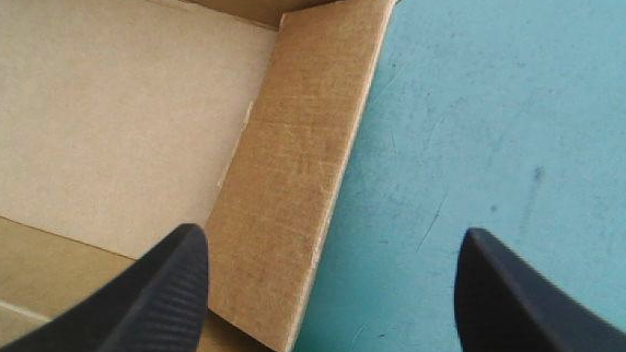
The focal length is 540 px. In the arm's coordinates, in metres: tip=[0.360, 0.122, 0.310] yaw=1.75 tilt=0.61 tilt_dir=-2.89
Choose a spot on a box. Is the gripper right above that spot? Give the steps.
Box: pixel (175, 68)
Going straight down, the gripper lands at: (342, 260)
Offset right in the image ~ -0.113 m
Offset up in the image ~ 0.124 m
Image right, in the arm's axes = (cos(yaw), sin(yaw)) = (cos(1.75), sin(1.75)) = (-0.178, 0.984)
Image up, in the arm's axes = (-sin(yaw), cos(yaw)) = (-0.984, -0.178)
Move = offset right * image right + offset up * image up = -0.113 * (-0.178, 0.984) + 0.124 * (-0.984, -0.178) = (-0.102, -0.133) m
New position = tip + move = (0.360, 0.122) + (-0.102, -0.133) = (0.258, -0.011) m
Length of the move = sqrt((-0.102)**2 + (-0.133)**2) = 0.168 m
Lined up (within 0.02 m)? 0.168 >= 0.02, so no
